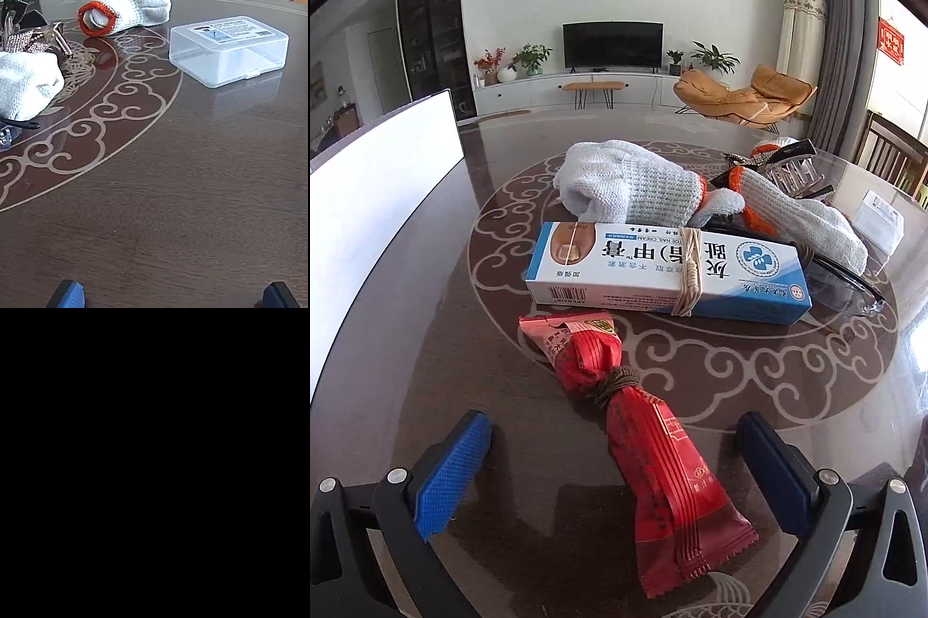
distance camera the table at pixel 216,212 Approximately 5.7 inches.
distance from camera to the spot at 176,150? It's about 6.9 inches away.
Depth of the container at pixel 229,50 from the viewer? 8.2 inches or so.
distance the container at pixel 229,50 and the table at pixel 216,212 Somewhere around 4.8 inches.
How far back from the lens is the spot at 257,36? The depth is 8.9 inches.
